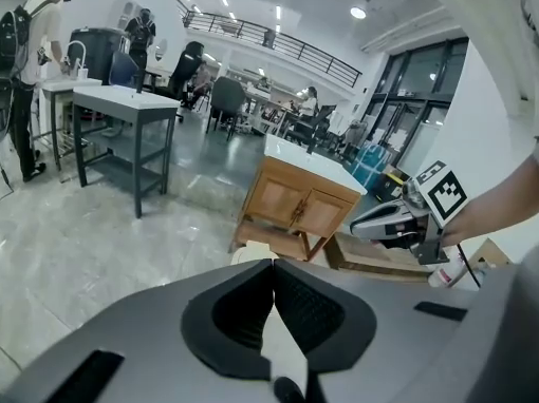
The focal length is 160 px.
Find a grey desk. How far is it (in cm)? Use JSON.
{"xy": [133, 123], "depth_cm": 64.6}
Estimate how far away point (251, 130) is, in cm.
304.0
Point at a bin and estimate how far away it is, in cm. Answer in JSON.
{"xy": [251, 251], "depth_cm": 65.2}
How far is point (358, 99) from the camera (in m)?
4.949
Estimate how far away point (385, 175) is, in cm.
262.9
